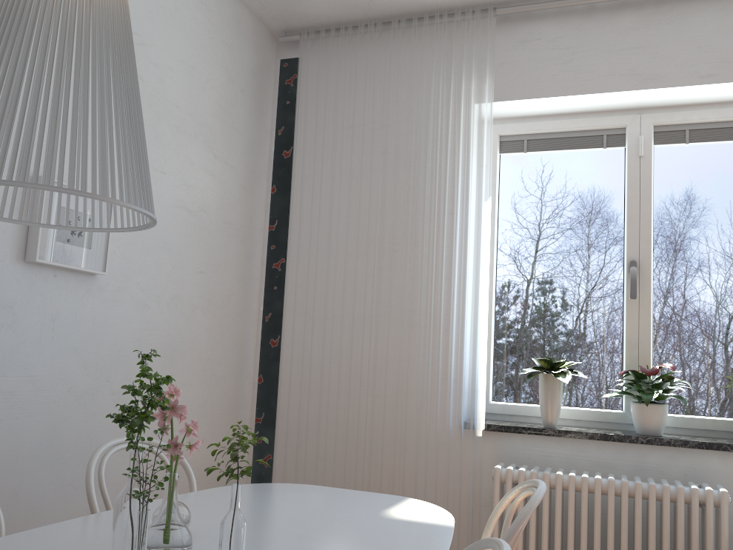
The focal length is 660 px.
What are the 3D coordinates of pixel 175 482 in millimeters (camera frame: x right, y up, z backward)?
(-393, -427, -1346)

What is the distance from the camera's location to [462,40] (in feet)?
10.4

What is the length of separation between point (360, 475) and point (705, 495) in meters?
1.44

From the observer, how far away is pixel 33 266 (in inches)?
82.2

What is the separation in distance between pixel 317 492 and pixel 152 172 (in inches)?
56.0

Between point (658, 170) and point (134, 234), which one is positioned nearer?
point (134, 234)

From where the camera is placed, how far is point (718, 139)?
3.02 metres

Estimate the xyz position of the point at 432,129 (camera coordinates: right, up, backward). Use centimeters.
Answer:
(32, 69, -314)

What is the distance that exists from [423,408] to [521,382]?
0.54m

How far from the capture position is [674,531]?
2556 mm

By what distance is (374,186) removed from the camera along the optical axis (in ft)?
10.5

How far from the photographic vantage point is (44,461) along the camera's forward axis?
2.12 m

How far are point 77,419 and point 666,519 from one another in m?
2.18

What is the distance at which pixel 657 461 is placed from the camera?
2695mm

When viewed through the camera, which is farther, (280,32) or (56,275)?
(280,32)

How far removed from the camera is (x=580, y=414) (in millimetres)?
3024

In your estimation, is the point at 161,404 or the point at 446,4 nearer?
the point at 161,404

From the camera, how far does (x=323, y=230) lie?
3281 mm

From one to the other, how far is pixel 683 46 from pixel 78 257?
103 inches

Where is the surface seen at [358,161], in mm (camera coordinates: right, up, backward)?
(-38, 566, -3271)

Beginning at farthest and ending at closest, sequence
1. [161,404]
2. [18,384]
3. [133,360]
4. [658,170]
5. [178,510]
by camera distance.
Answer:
1. [658,170]
2. [133,360]
3. [18,384]
4. [178,510]
5. [161,404]

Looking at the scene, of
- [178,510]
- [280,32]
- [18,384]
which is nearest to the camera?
[178,510]

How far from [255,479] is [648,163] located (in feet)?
8.08
